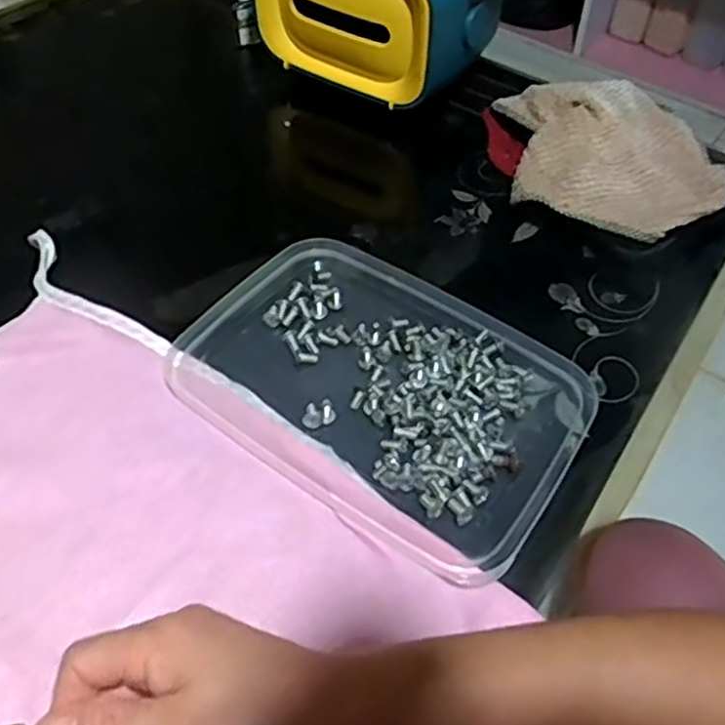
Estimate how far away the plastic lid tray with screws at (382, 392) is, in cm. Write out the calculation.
Opposite edges: (215, 304), (554, 496)
True span ≈ 24.6 cm
Span in the image = √((554 - 215)² + (496 - 304)²) = 390 px
Focal length ≈ 740 px
Distance from the camera = focal length · true span / span in the image = 740 · 24.6 / 390 = 46.7 cm
